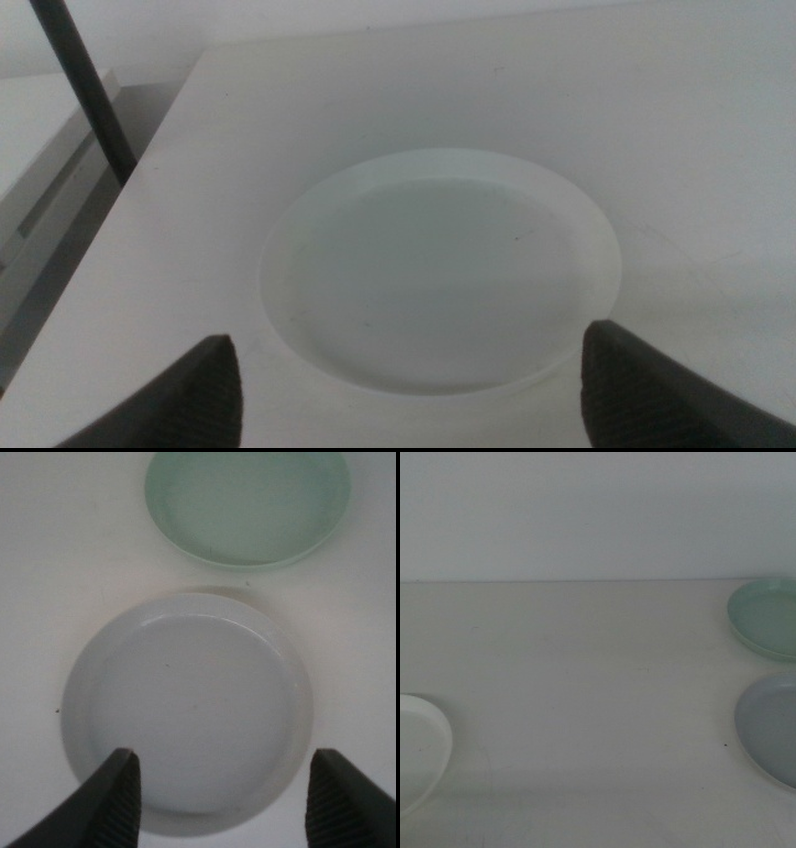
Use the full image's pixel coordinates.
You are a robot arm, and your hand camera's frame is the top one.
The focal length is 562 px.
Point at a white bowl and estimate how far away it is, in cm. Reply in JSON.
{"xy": [443, 268], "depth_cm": 30.7}
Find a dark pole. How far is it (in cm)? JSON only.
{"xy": [80, 88], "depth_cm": 38.7}
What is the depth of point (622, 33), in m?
0.535
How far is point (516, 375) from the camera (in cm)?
24.9
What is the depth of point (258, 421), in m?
0.244
